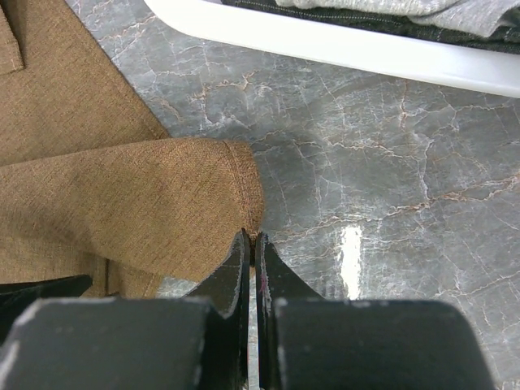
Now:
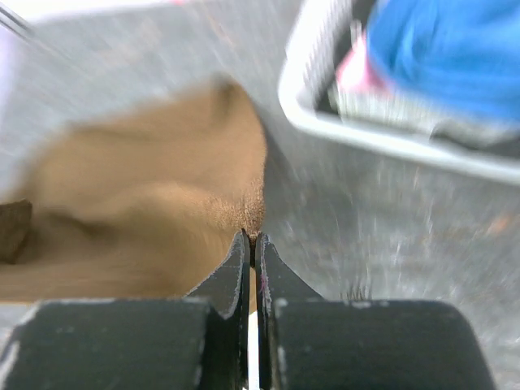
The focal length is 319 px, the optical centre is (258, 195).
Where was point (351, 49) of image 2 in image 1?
out of view
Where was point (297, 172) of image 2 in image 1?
[209, 114]
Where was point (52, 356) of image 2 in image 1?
on the gripper
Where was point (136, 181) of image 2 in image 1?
out of view
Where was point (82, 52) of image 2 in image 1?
out of view
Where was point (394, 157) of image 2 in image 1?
[366, 72]
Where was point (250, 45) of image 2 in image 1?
out of view
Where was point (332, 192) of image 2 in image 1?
[270, 144]
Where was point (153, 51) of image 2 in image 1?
out of view
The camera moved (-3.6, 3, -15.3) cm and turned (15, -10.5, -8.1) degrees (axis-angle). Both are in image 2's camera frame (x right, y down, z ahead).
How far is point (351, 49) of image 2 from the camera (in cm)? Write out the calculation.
Match in image 1: out of view, so can't triangulate
Depth by eye ≈ 33.2 cm
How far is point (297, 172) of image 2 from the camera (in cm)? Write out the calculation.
Match in image 1: (209, 114)
Lens distortion: small
With the camera's turn undone = (209, 114) rotated by (-15, 10.5, 8.1) degrees = (274, 198)
Disparity in y = 198 - 172 = 26 px
Pixels from centre = 198 - 195 = 3 px
Depth = (focal length · move down - pixels from centre · move ahead) / disparity = (319 · 3 - 3 · (-15.3)) / 26 = (957 - (-45.9)) / 26 = 1002.9 / 26 = 38.6 cm
